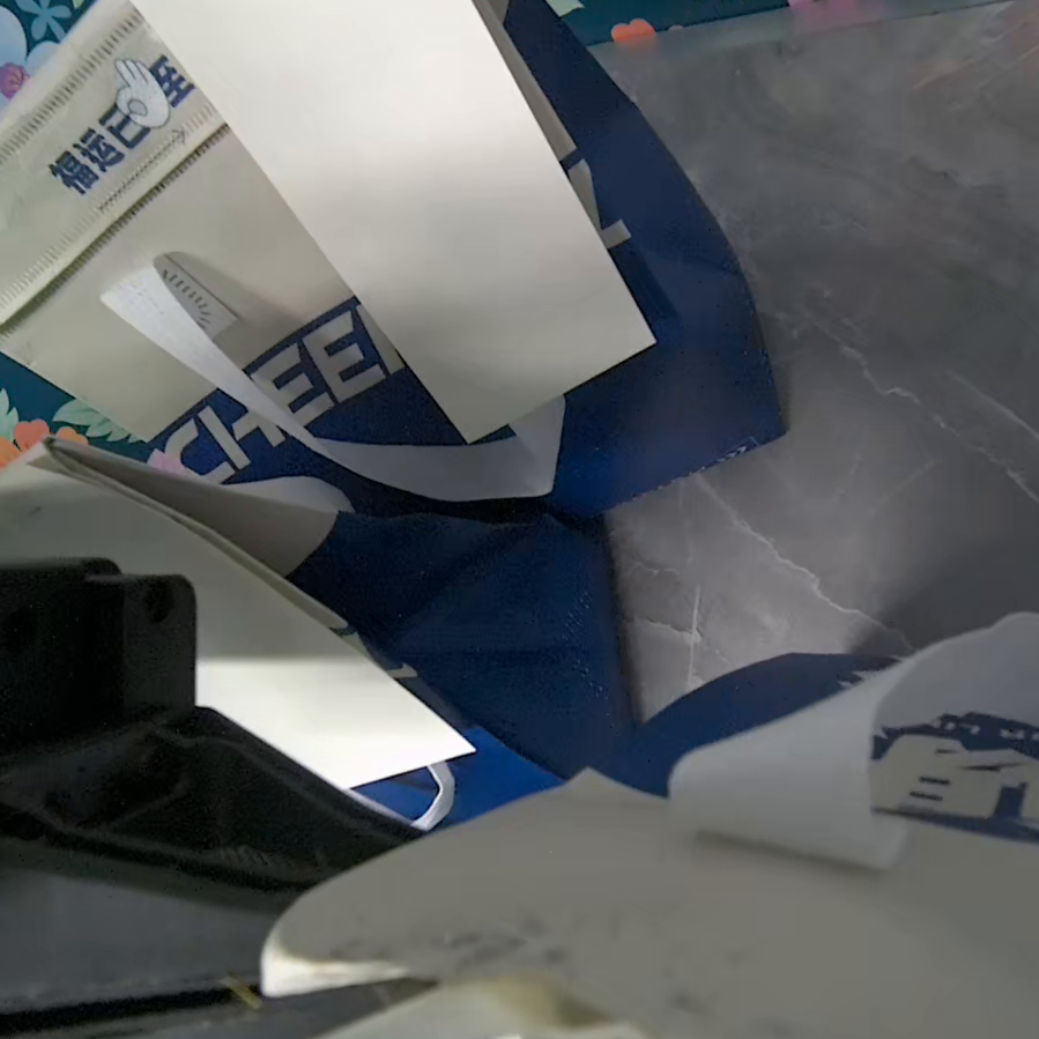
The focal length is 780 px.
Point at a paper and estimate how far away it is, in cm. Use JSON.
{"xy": [340, 44], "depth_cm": 18.2}
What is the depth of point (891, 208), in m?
0.37
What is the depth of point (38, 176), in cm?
21.2
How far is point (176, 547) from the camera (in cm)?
18.0
